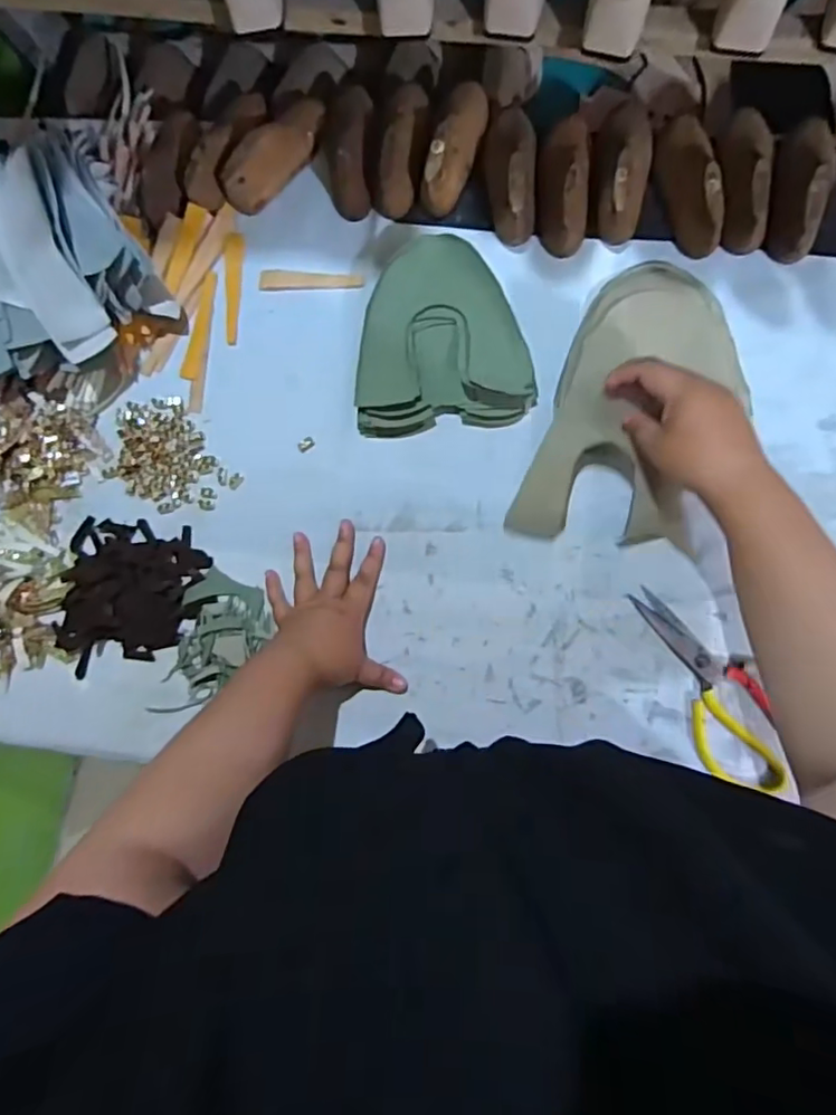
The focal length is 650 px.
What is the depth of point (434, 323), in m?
0.622
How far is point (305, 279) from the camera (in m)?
0.680
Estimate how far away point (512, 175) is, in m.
0.606
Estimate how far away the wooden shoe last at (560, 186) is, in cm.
62.8
